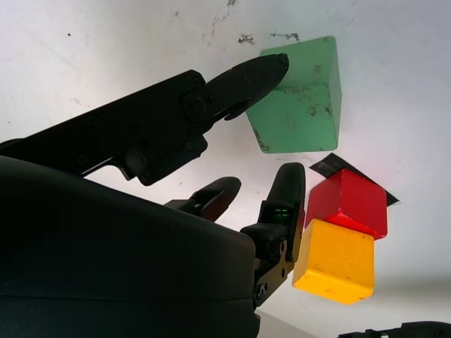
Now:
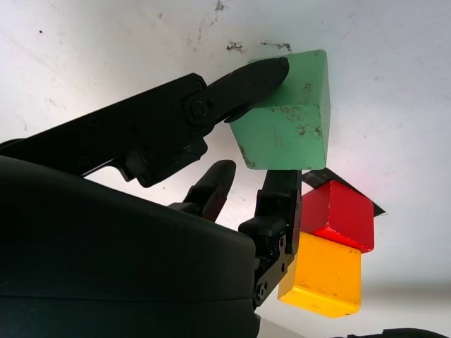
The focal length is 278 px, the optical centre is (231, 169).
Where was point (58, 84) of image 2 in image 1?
[83, 83]
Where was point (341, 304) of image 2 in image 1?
[354, 287]
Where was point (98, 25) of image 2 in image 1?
[120, 25]
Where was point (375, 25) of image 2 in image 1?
[379, 11]
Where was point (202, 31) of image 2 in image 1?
[215, 25]
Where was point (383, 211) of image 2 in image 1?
[397, 200]
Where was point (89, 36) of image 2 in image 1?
[112, 37]
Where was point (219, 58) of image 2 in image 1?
[231, 50]
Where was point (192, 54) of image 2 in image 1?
[206, 48]
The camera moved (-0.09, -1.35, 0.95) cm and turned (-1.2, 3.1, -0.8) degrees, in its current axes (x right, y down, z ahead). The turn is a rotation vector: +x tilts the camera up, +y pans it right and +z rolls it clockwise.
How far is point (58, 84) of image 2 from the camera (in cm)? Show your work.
In image 1: (83, 83)
Lens distortion: small
Corrected for the turn = (83, 83) rotated by (1.2, -3.1, 0.8) degrees = (63, 72)
Parallax in y = 72 - 84 = -12 px
Pixels from centre = 72 - 169 = -97 px
Depth = (focal length · move down - pixels from centre · move ahead) / parallax = (278 · (-1.35) - (-97) · 0.95) / (-12) = (-375.3 - (-92.15)) / (-12) = -283.15 / (-12) = 23.6 cm
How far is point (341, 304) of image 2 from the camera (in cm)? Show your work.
In image 1: (354, 287)
Lens distortion: small
Corrected for the turn = (354, 287) rotated by (1.2, -3.1, 0.8) degrees = (334, 279)
Parallax in y = 279 - 304 = -25 px
Pixels from centre = 279 - 169 = 110 px
Depth = (focal length · move down - pixels from centre · move ahead) / parallax = (278 · (-1.35) - 110 · 0.95) / (-25) = (-375.3 - 104.5) / (-25) = -479.8 / (-25) = 19.2 cm
